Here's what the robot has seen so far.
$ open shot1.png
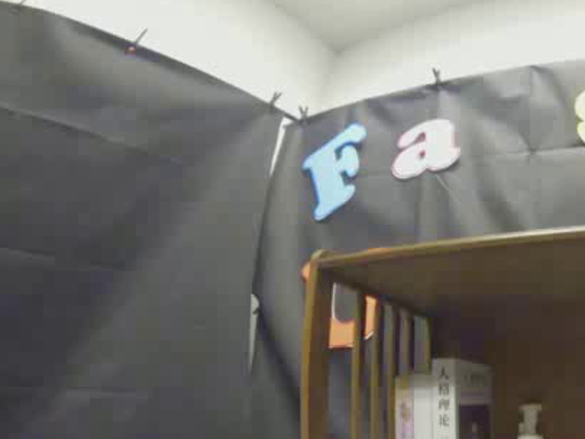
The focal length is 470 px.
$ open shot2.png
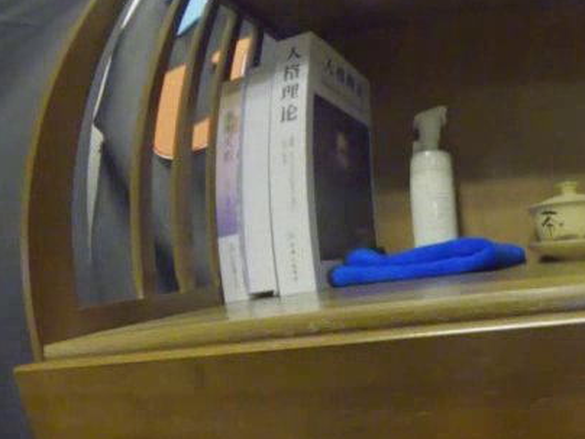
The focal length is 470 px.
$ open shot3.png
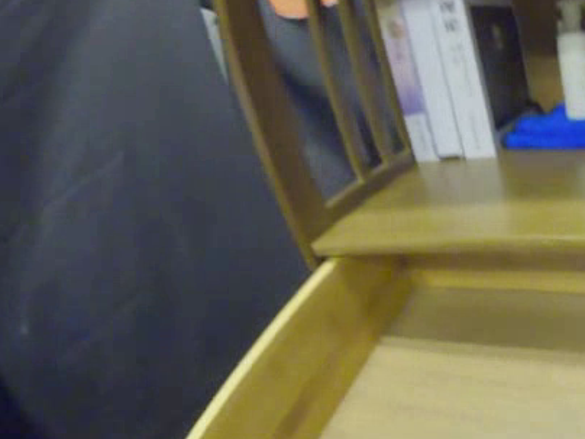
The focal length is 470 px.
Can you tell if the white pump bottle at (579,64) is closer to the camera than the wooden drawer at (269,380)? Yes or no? No.
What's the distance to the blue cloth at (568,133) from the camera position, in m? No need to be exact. The camera is 0.4 meters from the blue cloth at (568,133).
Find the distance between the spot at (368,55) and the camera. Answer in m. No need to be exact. 0.5 meters.
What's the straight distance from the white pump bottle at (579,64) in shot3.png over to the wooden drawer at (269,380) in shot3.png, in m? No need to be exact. Somewhere around 0.5 meters.
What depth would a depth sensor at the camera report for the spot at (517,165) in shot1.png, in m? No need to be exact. Its depth is about 1.2 meters.
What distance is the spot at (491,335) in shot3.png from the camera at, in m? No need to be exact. It's roughly 0.4 meters from the lens.
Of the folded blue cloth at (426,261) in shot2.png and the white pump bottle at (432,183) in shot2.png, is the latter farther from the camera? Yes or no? Yes.
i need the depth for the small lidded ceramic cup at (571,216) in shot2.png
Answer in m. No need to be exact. Its depth is about 0.4 meters.
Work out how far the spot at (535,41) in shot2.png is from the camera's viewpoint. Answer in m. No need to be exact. About 0.5 meters from the camera.
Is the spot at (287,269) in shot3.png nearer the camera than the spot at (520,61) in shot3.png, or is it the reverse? The closer one is the spot at (520,61) in shot3.png.
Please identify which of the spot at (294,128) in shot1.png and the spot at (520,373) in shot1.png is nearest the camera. Should be the spot at (520,373) in shot1.png.
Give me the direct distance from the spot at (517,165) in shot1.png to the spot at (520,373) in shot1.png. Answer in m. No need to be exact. Somewhere around 0.8 meters.
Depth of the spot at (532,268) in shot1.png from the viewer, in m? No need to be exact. Roughly 0.5 meters from the viewpoint.
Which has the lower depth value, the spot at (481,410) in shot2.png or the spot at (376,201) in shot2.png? Pretty sure it's the spot at (481,410) in shot2.png.
